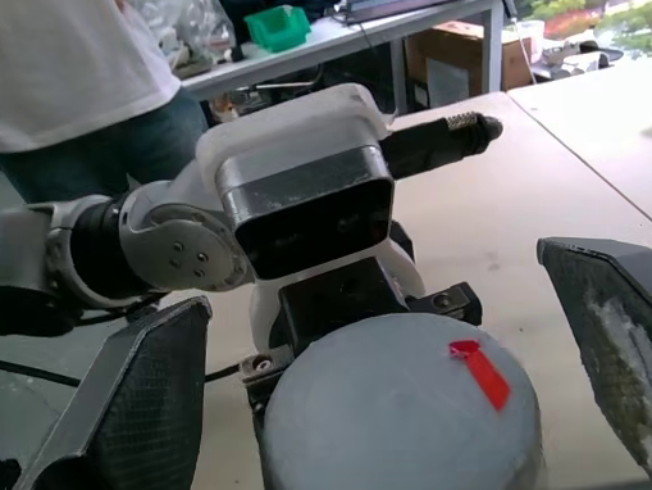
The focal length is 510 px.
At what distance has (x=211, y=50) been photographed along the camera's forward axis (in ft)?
4.56

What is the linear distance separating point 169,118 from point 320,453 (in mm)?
1007

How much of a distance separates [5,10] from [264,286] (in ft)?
3.24

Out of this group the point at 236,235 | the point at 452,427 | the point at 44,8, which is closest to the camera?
the point at 452,427

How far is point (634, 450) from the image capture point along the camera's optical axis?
0.07 meters

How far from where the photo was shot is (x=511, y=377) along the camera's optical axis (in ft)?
0.29

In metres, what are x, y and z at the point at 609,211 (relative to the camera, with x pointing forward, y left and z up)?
(0.383, -0.218, 0.026)

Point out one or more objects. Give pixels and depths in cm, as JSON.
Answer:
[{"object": "lid", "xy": [391, 413], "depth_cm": 8.2}]

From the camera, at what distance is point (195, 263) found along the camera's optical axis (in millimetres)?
242

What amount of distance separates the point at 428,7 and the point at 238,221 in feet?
4.47

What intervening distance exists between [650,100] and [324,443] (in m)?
0.57

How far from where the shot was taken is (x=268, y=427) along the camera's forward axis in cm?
9.1

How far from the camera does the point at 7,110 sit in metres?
0.91

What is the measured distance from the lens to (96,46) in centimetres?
92.8

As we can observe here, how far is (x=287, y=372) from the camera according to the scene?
0.10 m

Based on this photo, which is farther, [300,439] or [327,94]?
[327,94]

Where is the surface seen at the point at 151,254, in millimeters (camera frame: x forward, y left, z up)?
(244, 84, -5)

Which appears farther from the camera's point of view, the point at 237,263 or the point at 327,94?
the point at 237,263
